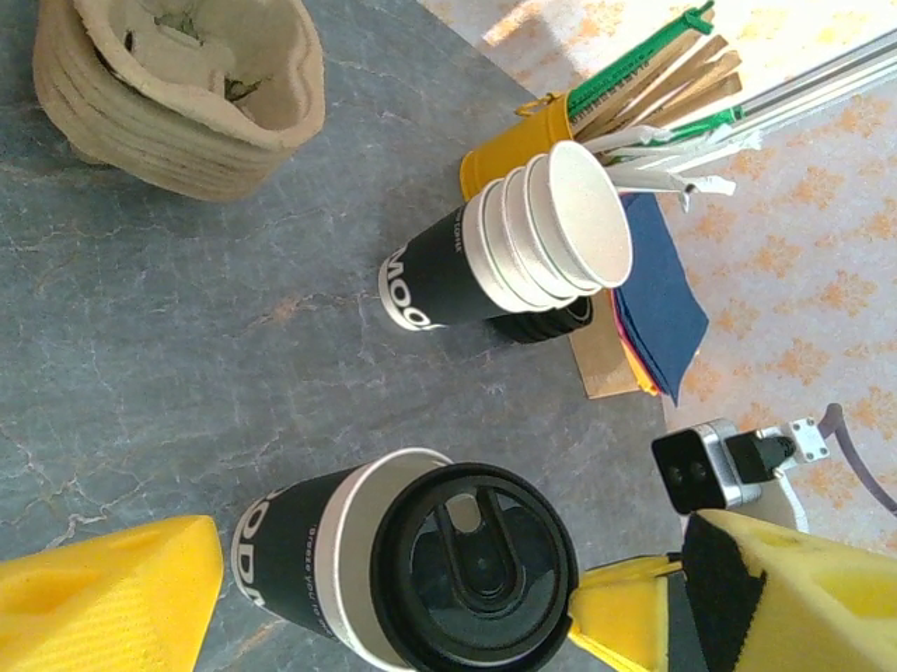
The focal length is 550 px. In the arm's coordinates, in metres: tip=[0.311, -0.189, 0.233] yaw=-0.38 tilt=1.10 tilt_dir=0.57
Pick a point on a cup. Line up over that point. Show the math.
Cup: at (575, 202)
Where the gripper would land: (64, 544)
Error right in the picture: about 0.173 m
Error up in the picture: about 0.181 m
Picture right, in the arm's axes = (cos(yaw), sin(yaw)) = (cos(-0.38), sin(-0.38)) = (0.929, -0.371)
Picture up, in the arm's axes = (-sin(yaw), cos(yaw)) = (0.371, 0.929)
Move = error right * picture right + error up * picture up = 0.173 * (0.929, -0.371) + 0.181 * (0.371, 0.929) = (0.228, 0.104) m
Target = tip + move = (0.311, -0.189) + (0.228, 0.104) = (0.539, -0.085) m
Distance to move = sqrt(0.228^2 + 0.104^2) = 0.251 m
Lined up to begin with (within 0.02 m)? 0.251 >= 0.02, so no
